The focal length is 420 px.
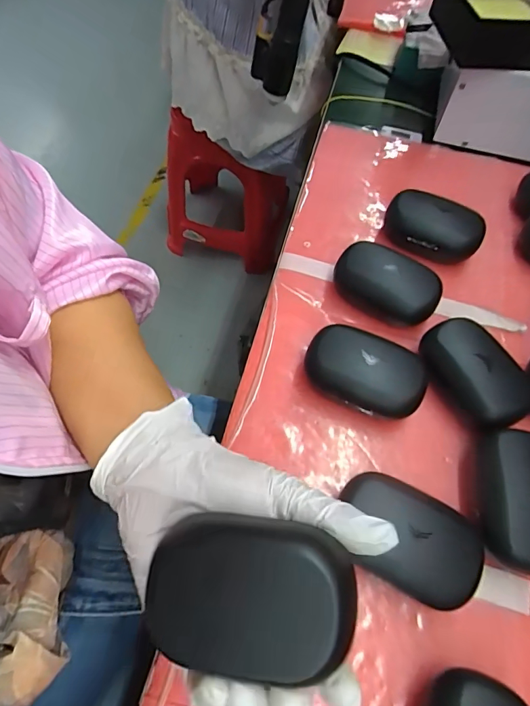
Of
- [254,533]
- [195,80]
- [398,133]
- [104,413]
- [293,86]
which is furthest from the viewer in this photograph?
[195,80]

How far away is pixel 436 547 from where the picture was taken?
23.4 cm

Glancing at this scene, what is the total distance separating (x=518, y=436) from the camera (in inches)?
10.70

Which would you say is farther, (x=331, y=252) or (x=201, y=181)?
(x=201, y=181)

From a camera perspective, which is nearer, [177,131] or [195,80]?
[195,80]

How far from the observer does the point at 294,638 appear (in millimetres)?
154

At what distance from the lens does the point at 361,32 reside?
617 millimetres

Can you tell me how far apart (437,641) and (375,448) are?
11.5cm

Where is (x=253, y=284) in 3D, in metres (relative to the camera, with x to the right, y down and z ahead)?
(-0.040, -0.232, 1.423)

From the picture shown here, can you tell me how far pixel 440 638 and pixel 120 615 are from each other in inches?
8.38

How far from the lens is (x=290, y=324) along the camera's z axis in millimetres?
345

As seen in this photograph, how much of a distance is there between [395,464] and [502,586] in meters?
0.093

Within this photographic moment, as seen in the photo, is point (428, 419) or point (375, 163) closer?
point (428, 419)

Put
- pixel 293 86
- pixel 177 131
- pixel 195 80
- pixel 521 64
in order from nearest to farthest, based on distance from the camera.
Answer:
pixel 521 64 → pixel 293 86 → pixel 195 80 → pixel 177 131

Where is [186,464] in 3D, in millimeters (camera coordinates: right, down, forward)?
(-37, 53, 200)

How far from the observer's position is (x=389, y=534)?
0.561 ft

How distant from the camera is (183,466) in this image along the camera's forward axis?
0.655 ft

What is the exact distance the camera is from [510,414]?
283mm

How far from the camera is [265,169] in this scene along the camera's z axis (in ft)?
3.133

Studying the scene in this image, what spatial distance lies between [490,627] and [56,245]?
1.132ft

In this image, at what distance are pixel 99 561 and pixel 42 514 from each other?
11.7 cm

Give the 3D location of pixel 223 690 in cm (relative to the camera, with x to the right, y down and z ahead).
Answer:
(-1.6, 12.6, 15.6)

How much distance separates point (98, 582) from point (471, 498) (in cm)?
26.2
